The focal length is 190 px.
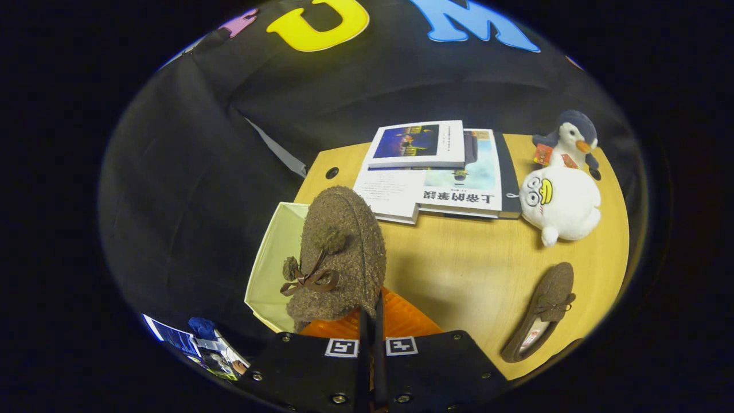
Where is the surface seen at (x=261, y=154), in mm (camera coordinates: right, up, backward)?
(-592, 363, -832)

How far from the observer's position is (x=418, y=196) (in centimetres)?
36.5

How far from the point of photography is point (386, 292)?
123mm

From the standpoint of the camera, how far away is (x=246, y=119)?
700 mm

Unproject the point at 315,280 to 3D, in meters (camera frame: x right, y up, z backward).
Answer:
(-0.038, -0.051, -0.115)

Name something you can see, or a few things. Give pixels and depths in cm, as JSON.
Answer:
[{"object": "open cream box", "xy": [269, 269], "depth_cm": 35.7}, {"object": "brown fuzzy shoe", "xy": [338, 258], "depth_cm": 12.2}]

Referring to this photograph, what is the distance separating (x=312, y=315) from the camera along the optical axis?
96mm

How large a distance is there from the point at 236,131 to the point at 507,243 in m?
1.169

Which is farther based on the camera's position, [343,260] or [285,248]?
[285,248]

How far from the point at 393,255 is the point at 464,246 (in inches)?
6.18

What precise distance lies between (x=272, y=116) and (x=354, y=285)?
923mm

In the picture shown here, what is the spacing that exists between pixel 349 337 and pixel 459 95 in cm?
62.2

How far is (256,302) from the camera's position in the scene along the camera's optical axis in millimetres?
310

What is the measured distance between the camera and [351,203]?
14.0 centimetres

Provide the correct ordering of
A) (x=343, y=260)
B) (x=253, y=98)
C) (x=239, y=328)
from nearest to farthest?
1. (x=343, y=260)
2. (x=253, y=98)
3. (x=239, y=328)

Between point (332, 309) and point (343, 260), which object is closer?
point (332, 309)

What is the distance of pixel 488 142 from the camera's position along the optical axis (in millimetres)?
350

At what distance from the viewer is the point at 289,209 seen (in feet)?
1.362
